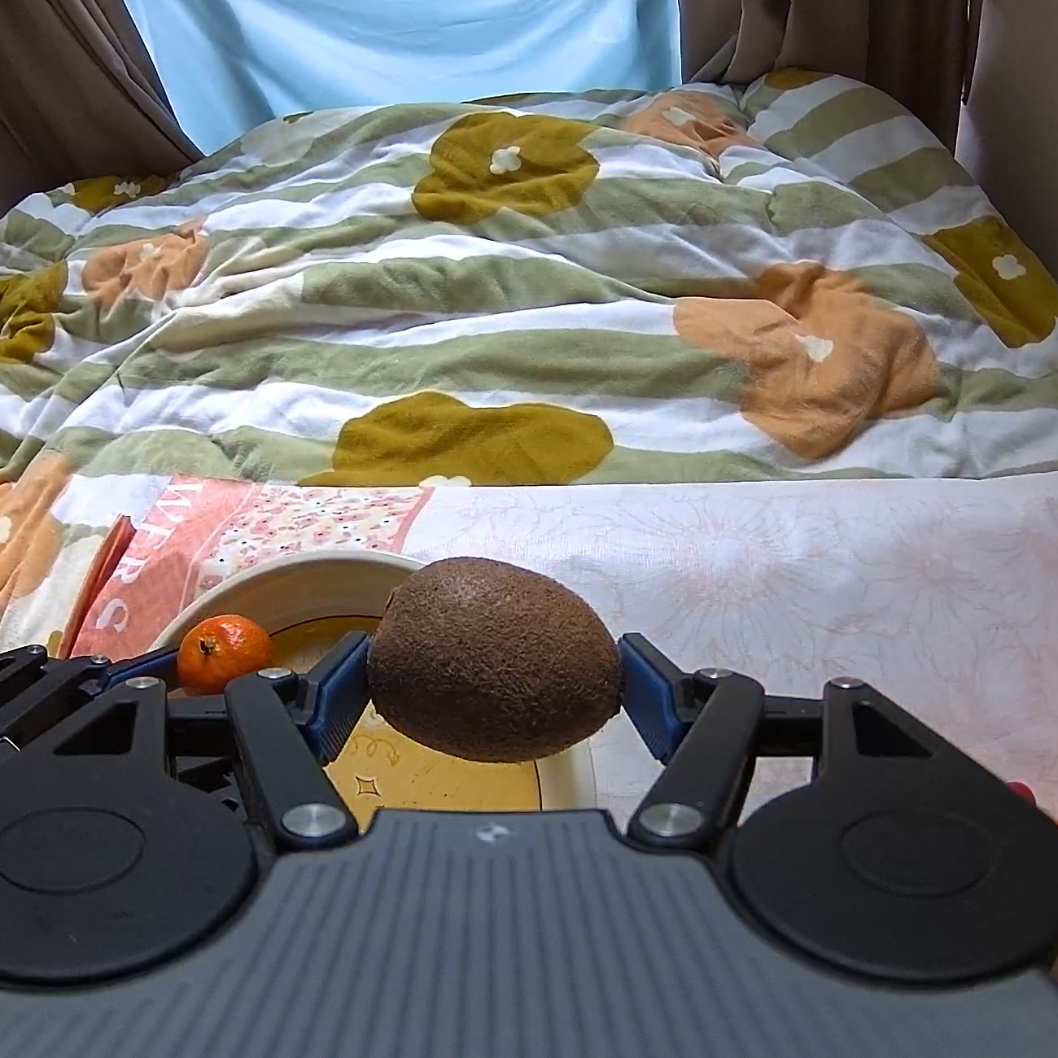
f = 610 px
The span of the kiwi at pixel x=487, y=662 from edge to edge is 54 mm.
